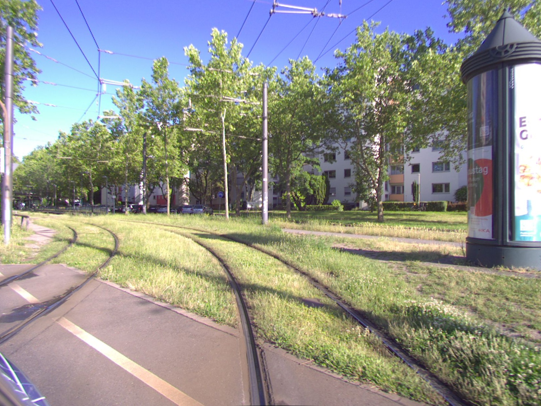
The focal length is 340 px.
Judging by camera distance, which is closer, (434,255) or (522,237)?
(522,237)

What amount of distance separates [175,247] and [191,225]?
921 cm

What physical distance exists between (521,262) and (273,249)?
227 inches

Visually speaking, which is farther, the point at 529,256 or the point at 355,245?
the point at 355,245

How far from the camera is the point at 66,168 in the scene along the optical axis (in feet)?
185

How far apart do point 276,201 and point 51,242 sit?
167 ft

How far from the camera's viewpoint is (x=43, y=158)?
63842 millimetres

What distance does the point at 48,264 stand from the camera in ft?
25.3

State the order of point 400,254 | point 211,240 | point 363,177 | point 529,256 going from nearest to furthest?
point 529,256 → point 400,254 → point 211,240 → point 363,177

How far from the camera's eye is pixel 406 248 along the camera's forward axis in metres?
9.17

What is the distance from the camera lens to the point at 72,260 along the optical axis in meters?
8.27

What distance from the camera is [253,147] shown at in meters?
34.7

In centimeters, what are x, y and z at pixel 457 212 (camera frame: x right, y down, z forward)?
(1746, 89, 3108)

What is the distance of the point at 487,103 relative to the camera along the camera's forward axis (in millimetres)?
6806

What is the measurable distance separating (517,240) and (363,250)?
11.7 feet

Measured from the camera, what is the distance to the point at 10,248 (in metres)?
8.98

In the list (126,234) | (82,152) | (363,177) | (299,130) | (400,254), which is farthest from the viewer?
(82,152)

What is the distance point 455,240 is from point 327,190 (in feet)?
138

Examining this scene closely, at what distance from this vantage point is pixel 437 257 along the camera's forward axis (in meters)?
7.35

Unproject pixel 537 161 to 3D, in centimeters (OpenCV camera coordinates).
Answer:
(517, -77, 640)

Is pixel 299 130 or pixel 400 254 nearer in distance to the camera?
pixel 400 254

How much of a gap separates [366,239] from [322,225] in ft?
17.3

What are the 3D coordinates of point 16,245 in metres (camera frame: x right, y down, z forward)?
(-7.70, 1.25, 10.42)
